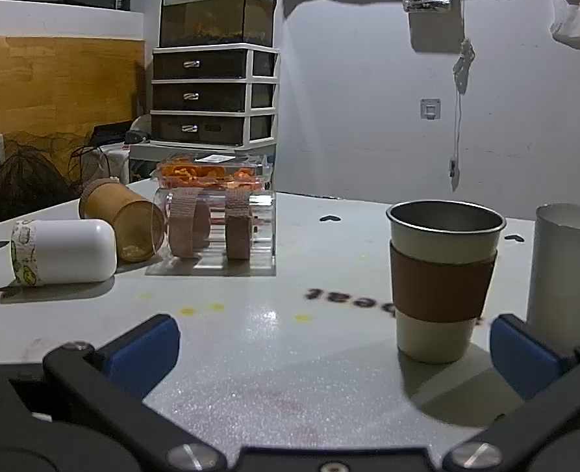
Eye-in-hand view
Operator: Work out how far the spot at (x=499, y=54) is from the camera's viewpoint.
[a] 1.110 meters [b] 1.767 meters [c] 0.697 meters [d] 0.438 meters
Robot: a
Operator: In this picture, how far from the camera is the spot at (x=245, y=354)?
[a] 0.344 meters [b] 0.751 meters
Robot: a
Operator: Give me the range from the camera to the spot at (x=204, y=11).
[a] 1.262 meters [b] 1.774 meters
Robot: a
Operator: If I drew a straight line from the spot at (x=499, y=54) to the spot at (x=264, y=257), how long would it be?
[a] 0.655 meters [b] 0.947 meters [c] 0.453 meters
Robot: b
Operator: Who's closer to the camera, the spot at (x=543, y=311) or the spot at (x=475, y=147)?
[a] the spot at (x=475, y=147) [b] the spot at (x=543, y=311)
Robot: b
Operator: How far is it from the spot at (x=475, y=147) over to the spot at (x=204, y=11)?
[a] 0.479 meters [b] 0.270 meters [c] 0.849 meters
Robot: c
